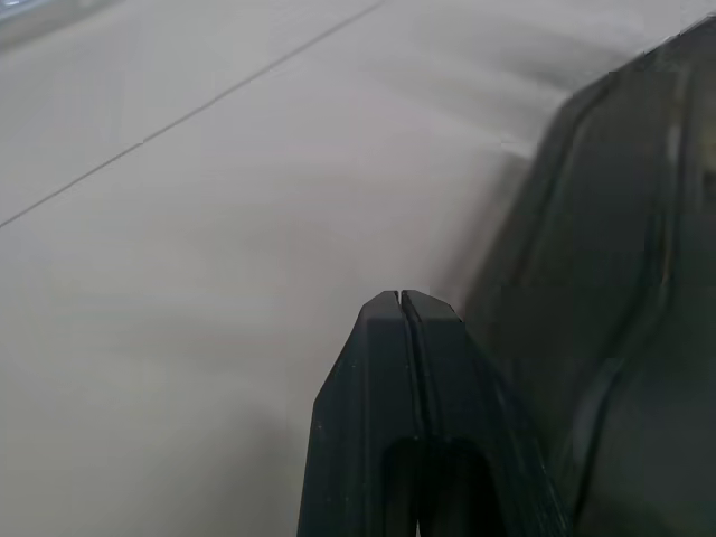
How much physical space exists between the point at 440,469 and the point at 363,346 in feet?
0.067

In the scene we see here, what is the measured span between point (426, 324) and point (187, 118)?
0.695ft

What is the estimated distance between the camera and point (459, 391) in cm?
6.3

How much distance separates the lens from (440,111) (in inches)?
9.57

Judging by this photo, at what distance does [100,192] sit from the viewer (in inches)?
7.75

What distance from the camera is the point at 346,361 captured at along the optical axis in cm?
7.1

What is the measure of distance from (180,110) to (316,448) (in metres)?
0.229

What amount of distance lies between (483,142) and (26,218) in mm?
212

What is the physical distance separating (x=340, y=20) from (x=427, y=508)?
34.2 cm

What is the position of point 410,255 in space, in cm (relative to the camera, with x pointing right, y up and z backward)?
(2.0, 0.7, -17.2)

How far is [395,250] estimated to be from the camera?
0.174m

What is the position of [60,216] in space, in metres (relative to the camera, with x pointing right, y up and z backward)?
(-0.128, 0.024, -0.188)

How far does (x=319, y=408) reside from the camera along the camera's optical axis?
6.6cm

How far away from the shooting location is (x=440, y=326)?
7.3 cm

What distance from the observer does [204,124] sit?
0.230 metres

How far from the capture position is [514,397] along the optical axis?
64 millimetres

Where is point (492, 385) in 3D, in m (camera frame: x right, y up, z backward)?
(0.020, -0.016, -0.064)

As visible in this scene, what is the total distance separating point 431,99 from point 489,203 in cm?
9.2
